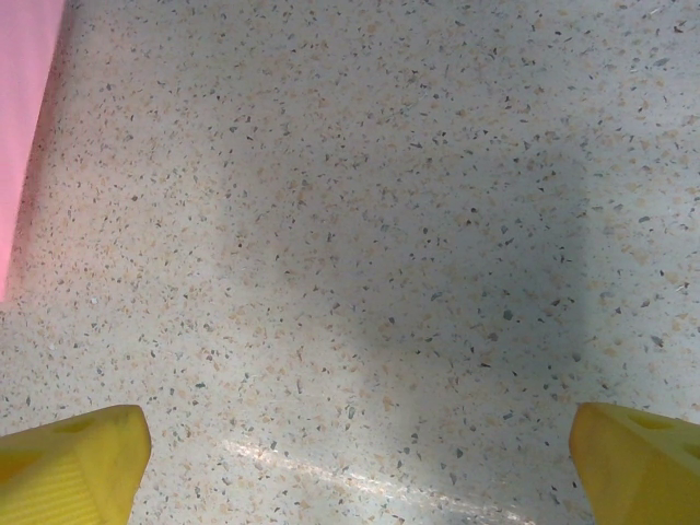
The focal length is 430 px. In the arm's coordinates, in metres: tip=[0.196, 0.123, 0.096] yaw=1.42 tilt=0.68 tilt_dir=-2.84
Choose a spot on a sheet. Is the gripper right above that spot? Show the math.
Sheet: at (22, 109)
Going straight down, the gripper lands at: (428, 378)
Offset right in the picture ≈ -0.232 m
Offset up in the picture ≈ 0.152 m
Picture right, in the arm's axes = (cos(yaw), sin(yaw)) = (cos(1.42), sin(1.42)) = (0.150, 0.989)
Picture up, in the arm's axes = (-sin(yaw), cos(yaw)) = (-0.989, 0.150)
Move = offset right × picture right + offset up × picture up = -0.232 × (0.150, 0.989) + 0.152 × (-0.989, 0.150) = (-0.185, -0.207) m
Goal = tip + move = (0.196, 0.123) + (-0.185, -0.207) = (0.011, -0.084) m
Distance to move = √((-0.185)² + (-0.207)²) = 0.278 m
Lined up (within 0.02 m)? 0.278 ≥ 0.02, so no
